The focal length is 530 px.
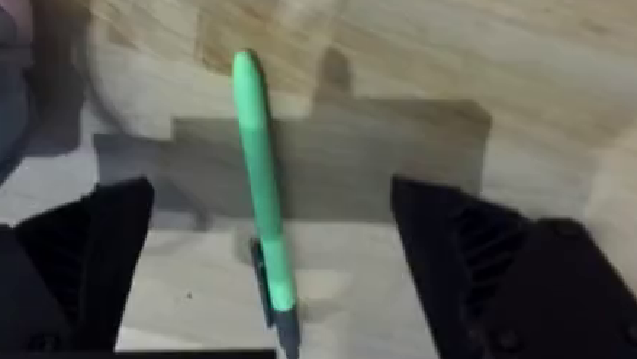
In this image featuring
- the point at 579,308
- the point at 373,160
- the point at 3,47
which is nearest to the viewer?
the point at 579,308

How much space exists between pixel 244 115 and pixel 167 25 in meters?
0.041

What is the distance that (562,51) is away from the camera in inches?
7.23

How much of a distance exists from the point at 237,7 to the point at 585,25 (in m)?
0.114

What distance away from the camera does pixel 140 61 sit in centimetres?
18.5

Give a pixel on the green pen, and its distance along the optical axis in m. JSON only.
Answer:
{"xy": [266, 194], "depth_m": 0.205}

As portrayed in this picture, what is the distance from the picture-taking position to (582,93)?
191 millimetres

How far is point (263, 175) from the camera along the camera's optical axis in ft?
0.658

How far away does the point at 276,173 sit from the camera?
20.8 centimetres

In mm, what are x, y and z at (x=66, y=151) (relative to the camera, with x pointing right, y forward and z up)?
(-101, 204, 11)

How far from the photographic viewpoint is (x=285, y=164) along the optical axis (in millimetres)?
206

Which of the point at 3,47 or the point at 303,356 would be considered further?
the point at 303,356

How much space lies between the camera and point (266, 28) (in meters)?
0.179

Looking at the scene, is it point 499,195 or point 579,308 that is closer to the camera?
point 579,308

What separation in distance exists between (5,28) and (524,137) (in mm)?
179

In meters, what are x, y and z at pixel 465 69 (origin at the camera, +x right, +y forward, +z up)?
(0.050, 0.187, 0.038)

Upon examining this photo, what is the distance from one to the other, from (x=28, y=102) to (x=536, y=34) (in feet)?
0.563

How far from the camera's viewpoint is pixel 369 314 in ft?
0.800
